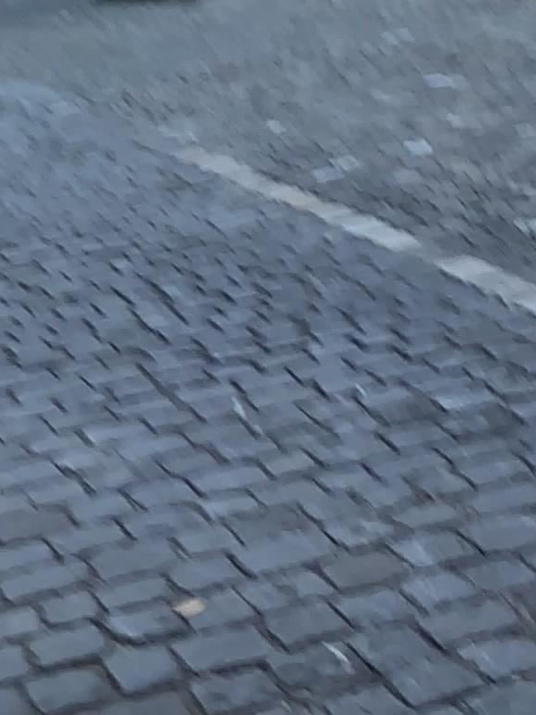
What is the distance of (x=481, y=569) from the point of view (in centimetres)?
274

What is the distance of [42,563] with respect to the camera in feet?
9.29

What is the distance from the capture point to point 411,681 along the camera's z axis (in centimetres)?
243

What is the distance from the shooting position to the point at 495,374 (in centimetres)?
358

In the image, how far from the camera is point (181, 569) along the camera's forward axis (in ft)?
9.13

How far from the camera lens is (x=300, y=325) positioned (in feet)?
13.0
